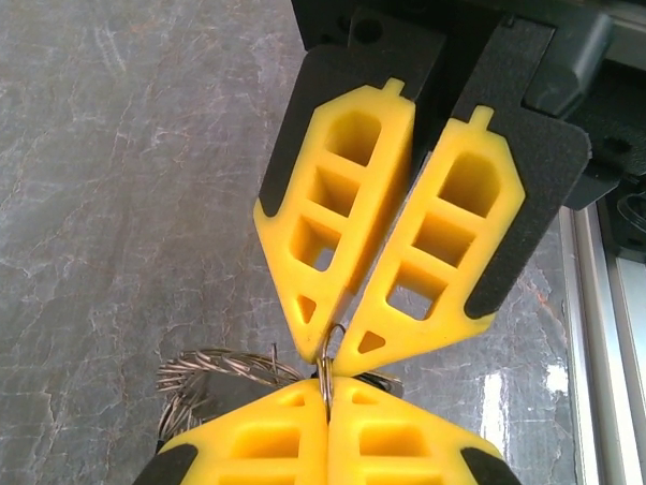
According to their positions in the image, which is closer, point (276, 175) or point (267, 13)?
point (276, 175)

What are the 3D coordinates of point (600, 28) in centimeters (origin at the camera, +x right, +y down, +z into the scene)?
(5.0, -3.8, 7.5)

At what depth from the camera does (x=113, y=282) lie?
0.266 meters

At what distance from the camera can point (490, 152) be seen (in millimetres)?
79

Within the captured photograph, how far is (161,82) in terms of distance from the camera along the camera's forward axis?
39.8 centimetres

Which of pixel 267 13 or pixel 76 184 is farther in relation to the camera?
pixel 267 13

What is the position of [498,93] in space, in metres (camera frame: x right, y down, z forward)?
(0.033, -0.028, 0.078)

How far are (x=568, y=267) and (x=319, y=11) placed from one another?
279 mm

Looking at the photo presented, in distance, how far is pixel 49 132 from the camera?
13.54 inches

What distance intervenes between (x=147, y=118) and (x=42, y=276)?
0.165 metres

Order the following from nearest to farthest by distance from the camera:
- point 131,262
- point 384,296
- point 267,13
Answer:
point 384,296
point 131,262
point 267,13

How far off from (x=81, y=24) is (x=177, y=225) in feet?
1.019

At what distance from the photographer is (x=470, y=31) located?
8.5cm

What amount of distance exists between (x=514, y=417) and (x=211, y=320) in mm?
184

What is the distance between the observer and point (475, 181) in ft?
0.282

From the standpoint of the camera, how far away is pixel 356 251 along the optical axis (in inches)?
3.52

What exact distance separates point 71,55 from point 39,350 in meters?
0.314

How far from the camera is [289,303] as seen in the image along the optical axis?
95 mm

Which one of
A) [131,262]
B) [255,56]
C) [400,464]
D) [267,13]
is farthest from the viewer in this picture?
[267,13]

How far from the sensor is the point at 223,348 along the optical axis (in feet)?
0.807

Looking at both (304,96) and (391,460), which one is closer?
(391,460)

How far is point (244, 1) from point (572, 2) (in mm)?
520

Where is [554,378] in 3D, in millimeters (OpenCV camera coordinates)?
(139, 82, 253)
